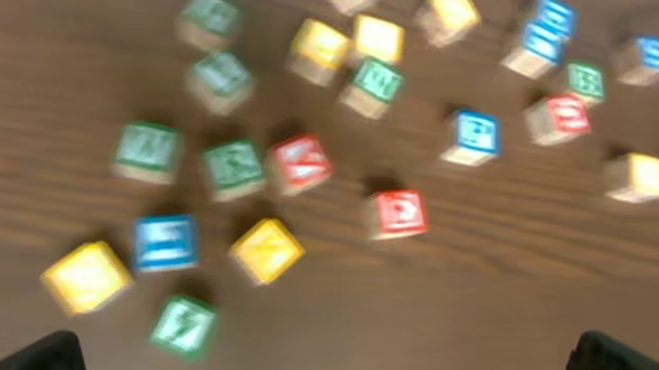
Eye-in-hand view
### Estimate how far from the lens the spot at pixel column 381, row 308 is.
The spot at pixel column 381, row 308 appears at a camera distance of 35.8 cm.

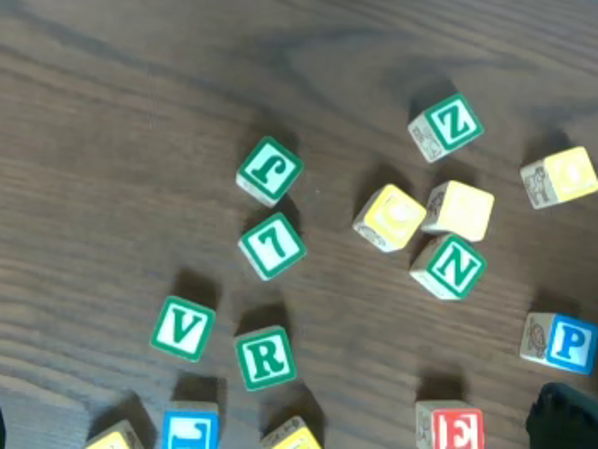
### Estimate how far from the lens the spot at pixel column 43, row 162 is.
The spot at pixel column 43, row 162 appears at a camera distance of 34.5 cm.

